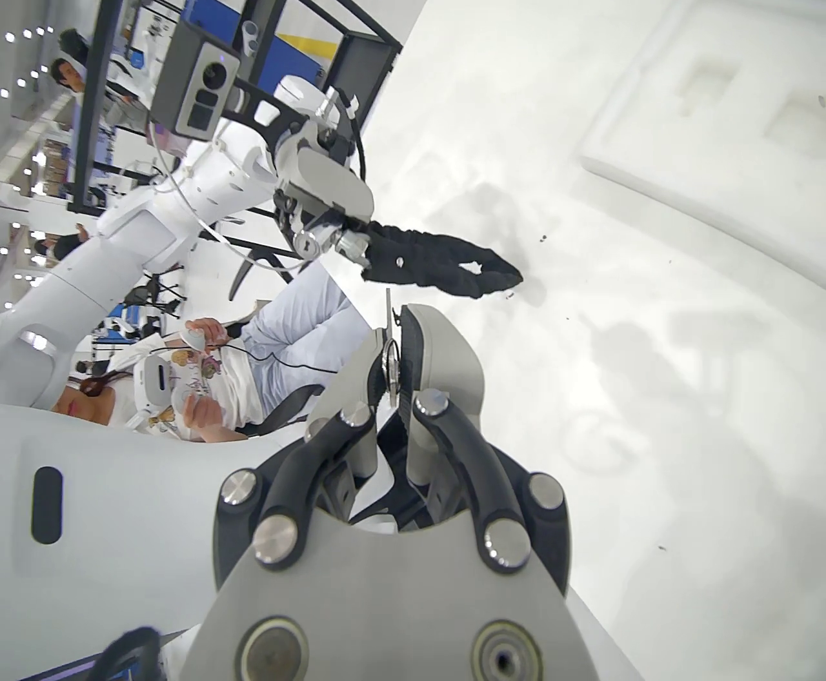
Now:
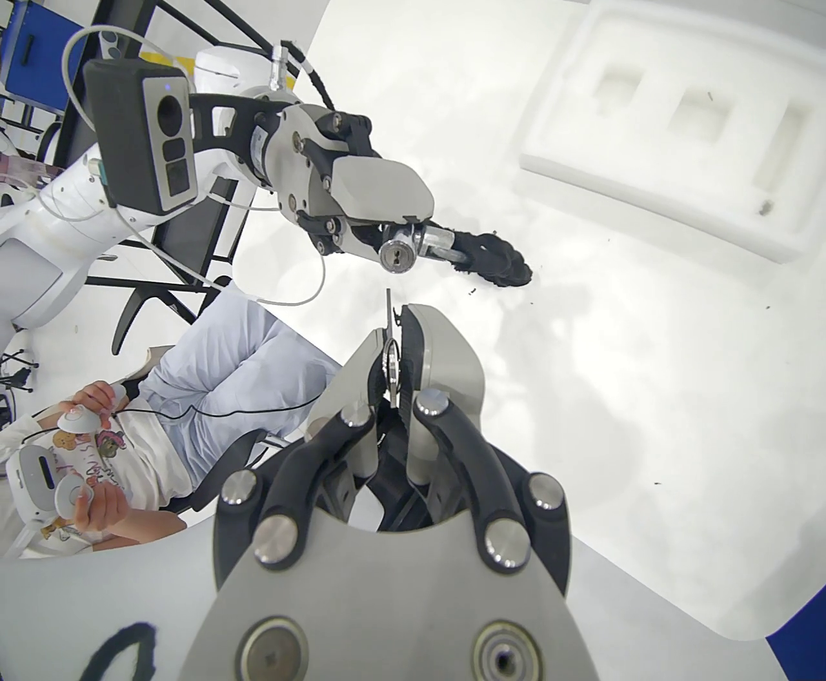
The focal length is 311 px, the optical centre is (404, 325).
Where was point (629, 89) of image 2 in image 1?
[720, 87]
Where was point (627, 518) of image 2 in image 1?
[620, 574]
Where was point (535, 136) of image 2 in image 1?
[598, 136]
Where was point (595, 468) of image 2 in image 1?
[598, 509]
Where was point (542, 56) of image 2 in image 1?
[630, 46]
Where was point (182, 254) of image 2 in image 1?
hidden
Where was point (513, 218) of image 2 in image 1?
[567, 225]
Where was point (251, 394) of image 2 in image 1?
[317, 353]
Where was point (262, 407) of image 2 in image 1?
[323, 366]
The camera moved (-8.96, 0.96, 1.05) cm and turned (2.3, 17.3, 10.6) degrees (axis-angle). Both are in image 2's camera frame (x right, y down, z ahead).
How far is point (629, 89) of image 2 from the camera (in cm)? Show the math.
In image 1: (720, 87)
Lens distortion: too large to triangulate
Depth ≈ 31.9 cm
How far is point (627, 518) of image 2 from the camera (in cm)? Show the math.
In image 1: (620, 574)
Lens distortion: too large to triangulate
Depth ≈ 35.1 cm
